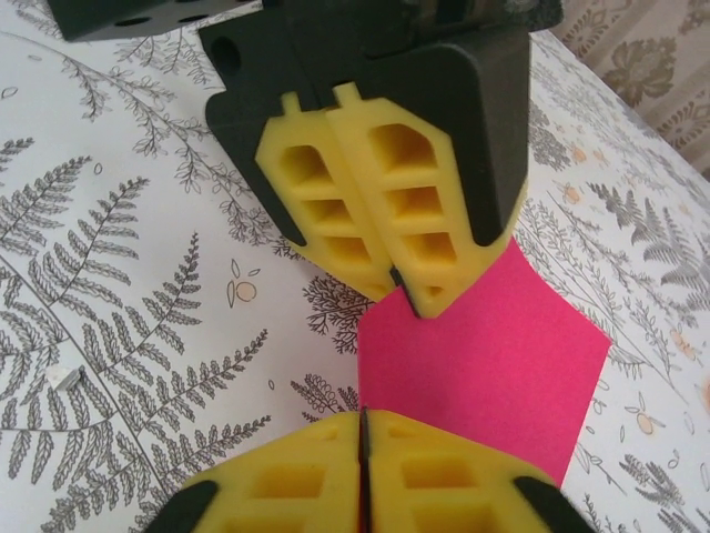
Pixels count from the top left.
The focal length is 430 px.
The depth of the spot at pixel (284, 74) is 7.0 cm.
Going straight from the spot at pixel (406, 461) to the spot at pixel (450, 342) covers 5.8 cm.
In the comparison between the spot at pixel (559, 108) and the spot at pixel (426, 292), the closer to the camera is the spot at pixel (426, 292).
